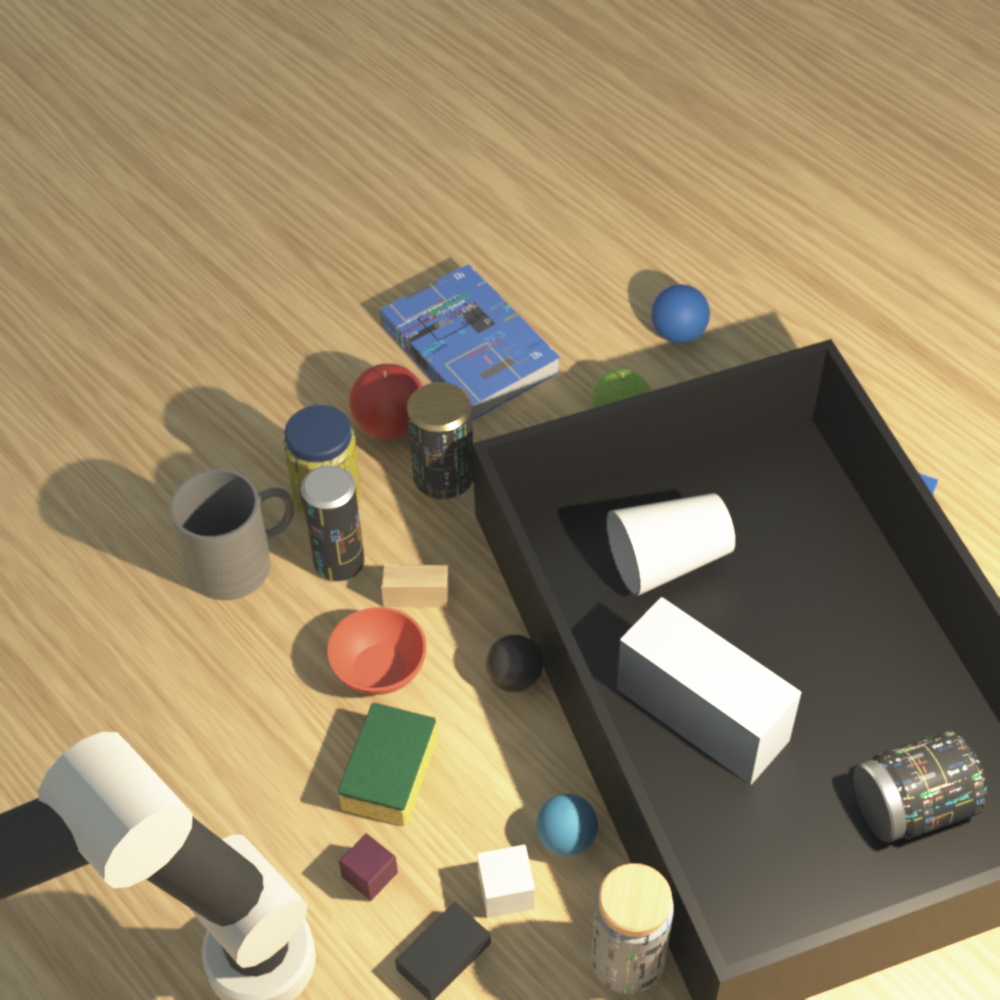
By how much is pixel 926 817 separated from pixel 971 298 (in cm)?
71.6

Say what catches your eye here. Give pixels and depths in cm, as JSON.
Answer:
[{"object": "ball", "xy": [567, 824], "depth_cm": 158.6}, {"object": "jar", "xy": [920, 787], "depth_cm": 157.4}]

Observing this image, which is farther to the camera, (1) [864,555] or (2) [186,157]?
(2) [186,157]

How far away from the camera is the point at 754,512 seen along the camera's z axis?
185.8 centimetres

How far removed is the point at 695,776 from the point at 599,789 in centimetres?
9.3

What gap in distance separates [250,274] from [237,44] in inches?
16.87

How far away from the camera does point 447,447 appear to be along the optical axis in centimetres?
180.4

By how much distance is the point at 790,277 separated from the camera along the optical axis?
6.787 feet

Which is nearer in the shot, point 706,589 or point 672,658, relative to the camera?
point 672,658

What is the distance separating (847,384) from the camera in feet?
5.957

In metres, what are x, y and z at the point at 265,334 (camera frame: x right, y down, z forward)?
(-0.269, -0.190, 2.025)

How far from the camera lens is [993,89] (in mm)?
2266

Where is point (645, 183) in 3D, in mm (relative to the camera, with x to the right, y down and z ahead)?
(179, -390, 2168)

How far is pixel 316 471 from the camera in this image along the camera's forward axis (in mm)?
1732

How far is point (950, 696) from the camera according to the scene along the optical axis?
172.0cm

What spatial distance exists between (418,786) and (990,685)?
0.558 metres

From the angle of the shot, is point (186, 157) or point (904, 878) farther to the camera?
point (186, 157)

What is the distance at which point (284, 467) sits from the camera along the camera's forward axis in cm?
190.7
